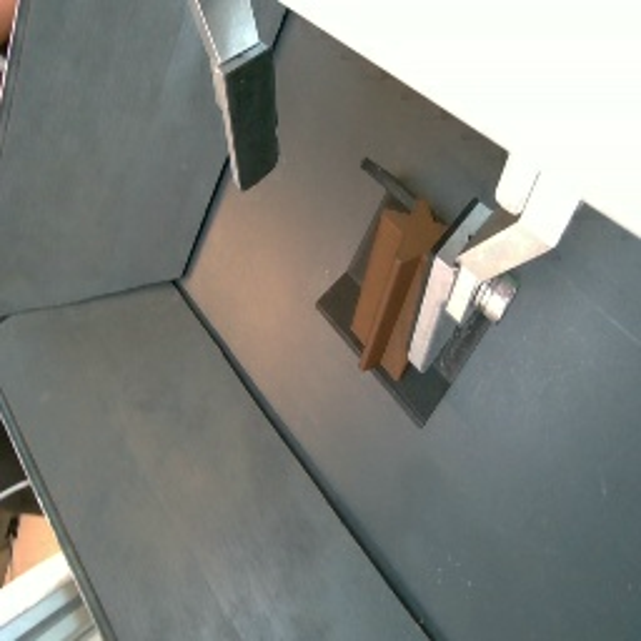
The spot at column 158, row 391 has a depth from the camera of 17 in.
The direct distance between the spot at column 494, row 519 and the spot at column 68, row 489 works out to 16 in.
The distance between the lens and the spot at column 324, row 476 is 16 in.
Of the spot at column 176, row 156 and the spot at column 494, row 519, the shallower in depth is the spot at column 494, row 519.
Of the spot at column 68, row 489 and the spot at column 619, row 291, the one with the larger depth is the spot at column 68, row 489.
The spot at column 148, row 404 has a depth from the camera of 17 in.
